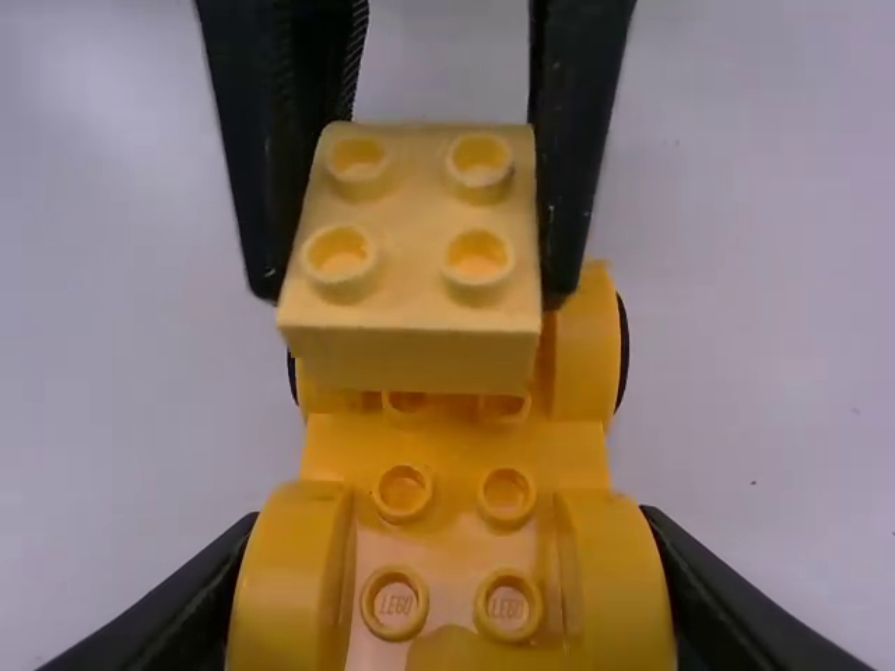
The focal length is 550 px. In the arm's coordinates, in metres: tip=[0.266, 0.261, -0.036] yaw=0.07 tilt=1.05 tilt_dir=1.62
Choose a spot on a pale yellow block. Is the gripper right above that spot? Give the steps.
Pale yellow block: pixel (411, 287)
Going straight down, the gripper lands at: (453, 543)
Gap right in the picture ≈ -0.006 m
Gap up in the picture ≈ 0.019 m
Picture right, in the arm's axes = (cos(yaw), sin(yaw)) = (cos(0.07), sin(0.07)) = (0.998, 0.070)
Picture up, in the arm's axes = (-sin(yaw), cos(yaw)) = (-0.070, 0.998)
Move = gap right × picture right + gap up × picture up = -0.006 × (0.998, 0.070) + 0.019 × (-0.070, 0.998) = (-0.007, 0.019) m
Goal = tip + move = (0.266, 0.261) + (-0.007, 0.019) = (0.259, 0.280) m
Length of the move = √((-0.007)² + 0.019²) = 0.02025 m
Lined up (within 0.02 m)? 0.02025 ≥ 0.02, so no
